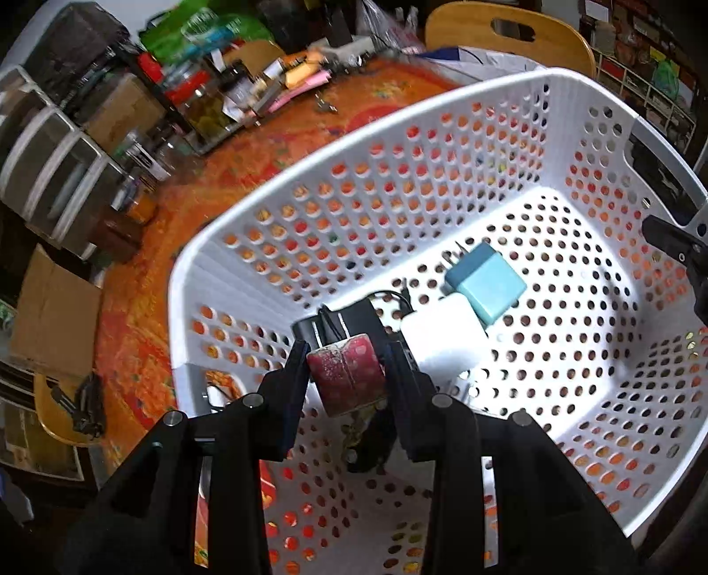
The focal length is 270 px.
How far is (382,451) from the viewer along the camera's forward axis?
0.144m

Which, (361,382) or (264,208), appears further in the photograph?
(264,208)

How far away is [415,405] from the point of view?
7.7cm

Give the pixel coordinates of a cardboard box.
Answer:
(53, 310)

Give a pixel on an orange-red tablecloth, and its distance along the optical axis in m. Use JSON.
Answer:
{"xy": [146, 266], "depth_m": 0.397}

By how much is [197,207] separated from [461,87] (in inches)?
19.53

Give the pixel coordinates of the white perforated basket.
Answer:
(444, 99)

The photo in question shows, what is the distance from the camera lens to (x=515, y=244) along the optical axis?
0.205 m

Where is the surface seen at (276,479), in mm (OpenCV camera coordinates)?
(-38, 108, 112)

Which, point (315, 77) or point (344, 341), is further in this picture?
point (315, 77)

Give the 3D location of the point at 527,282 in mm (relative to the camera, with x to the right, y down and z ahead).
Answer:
(151, 4, 189)

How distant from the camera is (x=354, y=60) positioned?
1.427 ft

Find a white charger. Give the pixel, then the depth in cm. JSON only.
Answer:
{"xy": [443, 341], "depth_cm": 15.7}

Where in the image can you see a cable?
(329, 322)

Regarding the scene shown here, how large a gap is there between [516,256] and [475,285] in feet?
0.238

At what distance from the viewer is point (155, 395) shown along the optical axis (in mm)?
276

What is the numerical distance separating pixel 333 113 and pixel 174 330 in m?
0.415

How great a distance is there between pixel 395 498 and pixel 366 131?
253 millimetres

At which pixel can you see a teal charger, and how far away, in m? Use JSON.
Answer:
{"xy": [487, 283], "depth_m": 0.169}

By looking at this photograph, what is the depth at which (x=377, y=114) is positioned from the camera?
35.8 centimetres

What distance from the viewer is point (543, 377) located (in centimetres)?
15.6

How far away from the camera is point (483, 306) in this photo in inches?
6.50

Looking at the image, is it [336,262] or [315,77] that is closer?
[336,262]
